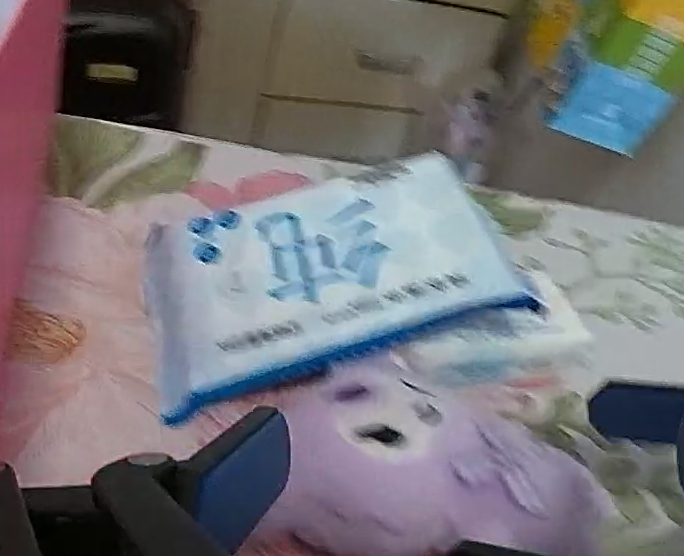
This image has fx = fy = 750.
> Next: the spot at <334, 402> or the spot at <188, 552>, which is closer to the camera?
The spot at <188, 552>
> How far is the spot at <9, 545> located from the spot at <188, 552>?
0.9 in
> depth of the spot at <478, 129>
42.3 in
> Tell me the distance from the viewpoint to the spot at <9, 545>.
3.0 in
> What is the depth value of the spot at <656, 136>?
29.0 in
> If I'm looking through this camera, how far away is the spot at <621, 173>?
31.4 in
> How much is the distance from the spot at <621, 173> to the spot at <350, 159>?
20.1 in
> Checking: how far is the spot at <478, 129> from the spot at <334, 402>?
36.6 in
